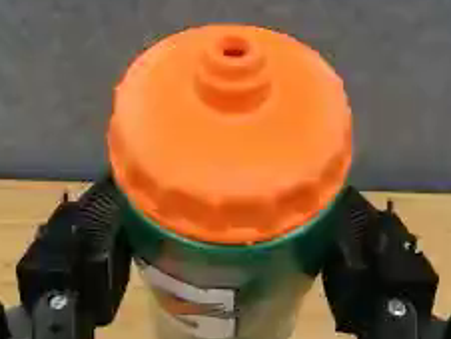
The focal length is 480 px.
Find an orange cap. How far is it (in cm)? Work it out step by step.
Location: (232, 142)
Endpoints: (108, 134), (350, 134)
Apparent span = 350 - 108 = 242 px
Real span ≈ 6.4 cm
Distance from the camera = focal length × real span / apparent span = 480 × 6.4 / 242 = 12.7 cm
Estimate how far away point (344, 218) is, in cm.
16.0
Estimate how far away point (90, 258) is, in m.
0.137
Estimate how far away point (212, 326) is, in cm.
16.0
